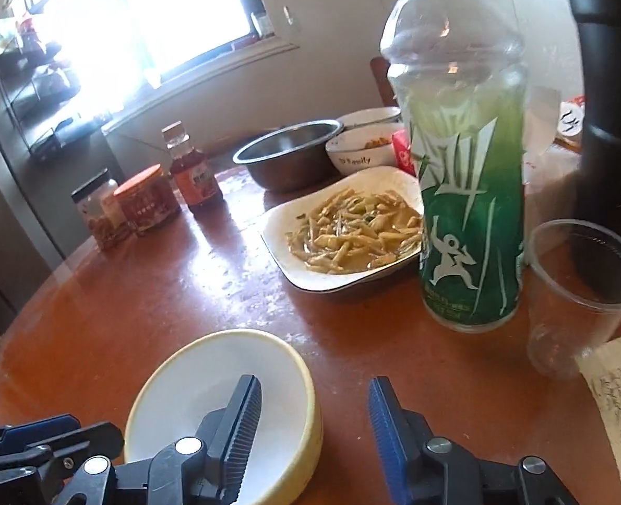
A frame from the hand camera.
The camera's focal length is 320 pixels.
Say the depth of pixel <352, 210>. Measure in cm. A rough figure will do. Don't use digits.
thirty-two centimetres
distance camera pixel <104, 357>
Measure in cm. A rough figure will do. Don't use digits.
twenty-eight centimetres
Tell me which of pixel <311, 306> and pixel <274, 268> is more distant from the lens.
pixel <274, 268>
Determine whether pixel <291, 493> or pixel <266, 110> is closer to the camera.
pixel <291, 493>
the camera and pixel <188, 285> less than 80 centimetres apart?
yep
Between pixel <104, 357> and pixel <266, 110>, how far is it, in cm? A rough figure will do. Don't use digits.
one hundred eighteen centimetres
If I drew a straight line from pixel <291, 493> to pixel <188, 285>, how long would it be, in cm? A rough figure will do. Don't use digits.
twenty-seven centimetres
